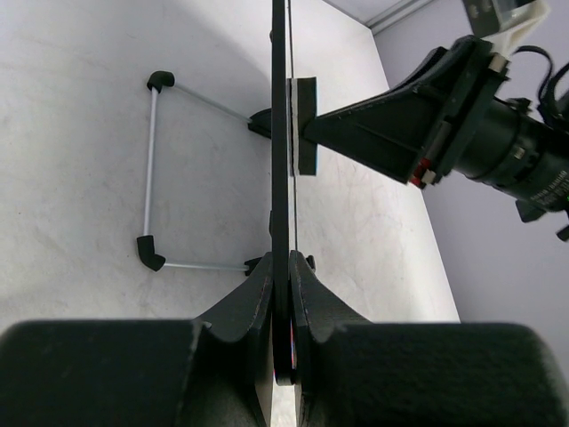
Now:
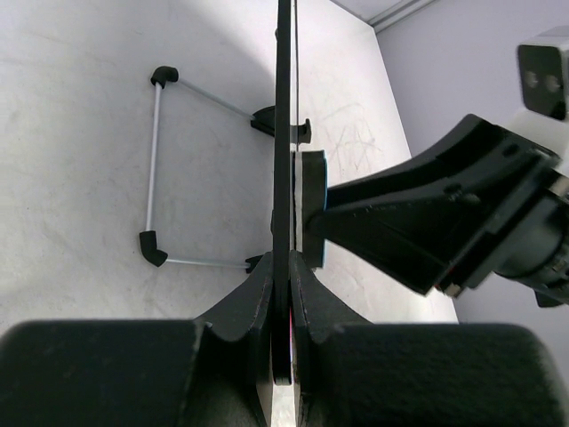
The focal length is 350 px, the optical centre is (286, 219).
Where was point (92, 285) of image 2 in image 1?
[86, 290]
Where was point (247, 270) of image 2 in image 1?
[246, 273]
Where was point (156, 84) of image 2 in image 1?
[153, 89]
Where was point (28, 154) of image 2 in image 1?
[19, 158]
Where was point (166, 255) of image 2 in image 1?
[164, 260]
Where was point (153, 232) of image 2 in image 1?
[150, 237]
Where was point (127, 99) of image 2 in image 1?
[121, 102]
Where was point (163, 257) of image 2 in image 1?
[161, 261]
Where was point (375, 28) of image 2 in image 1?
[373, 29]
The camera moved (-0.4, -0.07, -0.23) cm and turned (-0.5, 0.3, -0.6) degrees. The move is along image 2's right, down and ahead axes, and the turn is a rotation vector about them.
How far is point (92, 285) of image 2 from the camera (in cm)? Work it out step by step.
In image 1: (86, 290)
Lens distortion: small
Without the rotation = (86, 290) rotated by (0.5, -0.3, 0.6) degrees = (83, 285)
Disparity in x = 83 - 92 = -9 px, too small to triangulate
Estimated depth ≈ 20.4 cm
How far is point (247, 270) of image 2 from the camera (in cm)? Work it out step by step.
In image 1: (246, 273)
Lens distortion: small
Without the rotation = (246, 273) rotated by (0.5, -0.3, 0.6) degrees = (244, 269)
Disparity in x = 244 - 247 = -3 px, too small to triangulate
Estimated depth ≈ 30.5 cm
